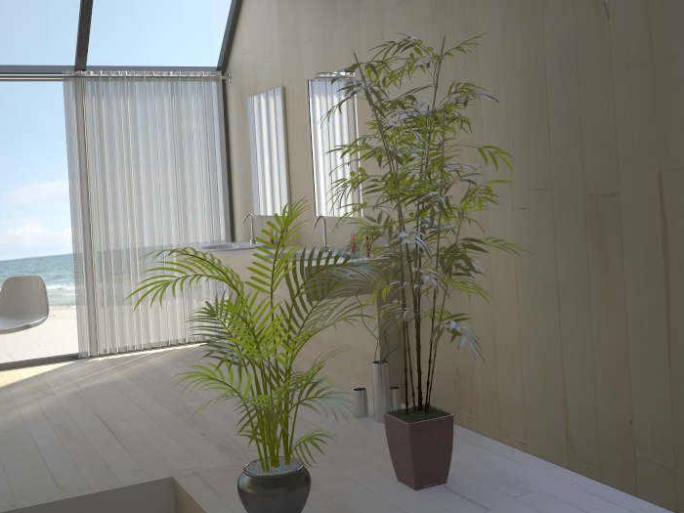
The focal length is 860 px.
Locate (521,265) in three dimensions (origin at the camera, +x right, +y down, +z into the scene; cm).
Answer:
(75, 4, 364)

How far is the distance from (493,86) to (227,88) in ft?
11.6

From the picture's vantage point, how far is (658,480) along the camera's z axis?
3076mm

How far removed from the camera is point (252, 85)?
627cm

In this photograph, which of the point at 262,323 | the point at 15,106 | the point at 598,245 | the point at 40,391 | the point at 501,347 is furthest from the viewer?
the point at 15,106

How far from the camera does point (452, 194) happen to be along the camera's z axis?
159 inches

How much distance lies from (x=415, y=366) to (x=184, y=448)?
1.23 m

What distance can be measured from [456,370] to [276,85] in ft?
8.57

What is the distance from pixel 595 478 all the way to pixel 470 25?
6.41ft

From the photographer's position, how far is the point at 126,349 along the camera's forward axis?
254 inches

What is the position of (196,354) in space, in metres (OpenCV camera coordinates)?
(-1.05, 0.70, 6.37)

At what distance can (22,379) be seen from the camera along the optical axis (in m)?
5.85

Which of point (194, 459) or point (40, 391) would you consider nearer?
point (194, 459)

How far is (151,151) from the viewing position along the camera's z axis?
649 cm

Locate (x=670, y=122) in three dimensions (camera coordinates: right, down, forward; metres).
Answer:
(1.09, -0.44, 2.84)

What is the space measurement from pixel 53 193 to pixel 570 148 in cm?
1412

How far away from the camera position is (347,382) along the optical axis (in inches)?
195

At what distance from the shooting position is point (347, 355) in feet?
16.1

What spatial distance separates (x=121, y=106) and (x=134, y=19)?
10.5m

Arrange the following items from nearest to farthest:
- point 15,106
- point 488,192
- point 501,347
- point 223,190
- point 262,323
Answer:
point 262,323
point 488,192
point 501,347
point 223,190
point 15,106

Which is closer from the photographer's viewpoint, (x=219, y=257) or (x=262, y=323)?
(x=262, y=323)

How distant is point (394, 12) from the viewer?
4366 millimetres

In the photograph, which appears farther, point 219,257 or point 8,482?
point 219,257
